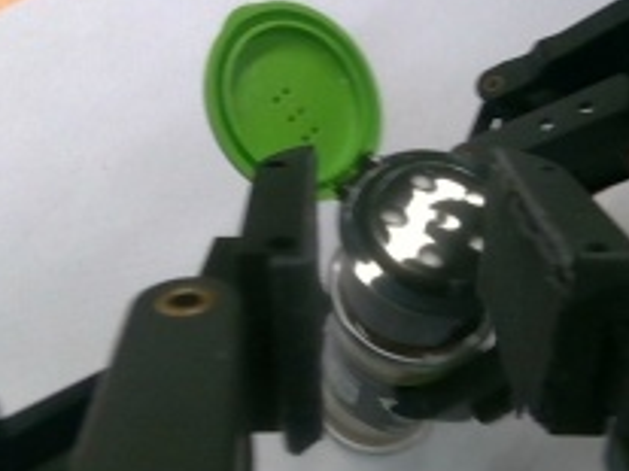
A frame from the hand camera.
What depth would a depth sensor at the camera report for the spot at pixel 621,16?
1. 9.4 cm
2. 25.6 cm
3. 5.7 cm
4. 15.6 cm
Answer: 4
Report the depth value at the spot at pixel 347,189.
1. 7.4 cm
2. 13.8 cm
3. 4.0 cm
4. 25.8 cm
Answer: 2
Does the spot at pixel 548,89 lie farther from the camera than the spot at pixel 369,22?
1. No
2. Yes
Answer: 1
Depth to the spot at pixel 451,129, please.
1. 29.1 cm
2. 48.6 cm
3. 81.2 cm
4. 135.6 cm
Answer: 1
What's the depth to the spot at pixel 83,278?
1. 80.8 cm
2. 44.1 cm
3. 24.1 cm
Answer: 3
Can you tell if the spot at pixel 387,147 is more than 10 cm away from the camera?
1. No
2. Yes
Answer: 2
